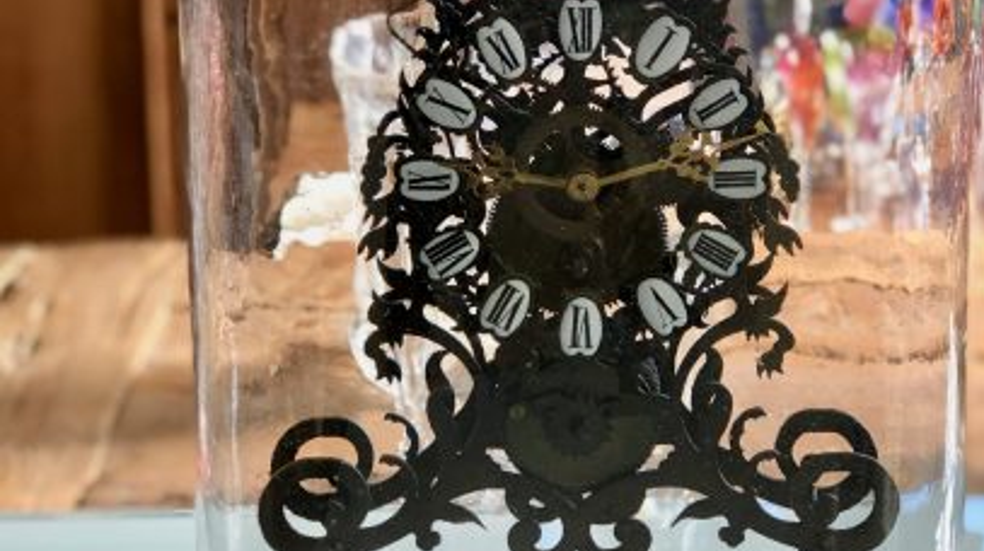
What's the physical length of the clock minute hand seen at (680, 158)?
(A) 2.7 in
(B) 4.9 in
(A)

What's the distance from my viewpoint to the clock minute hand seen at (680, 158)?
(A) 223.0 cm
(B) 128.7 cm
(B)

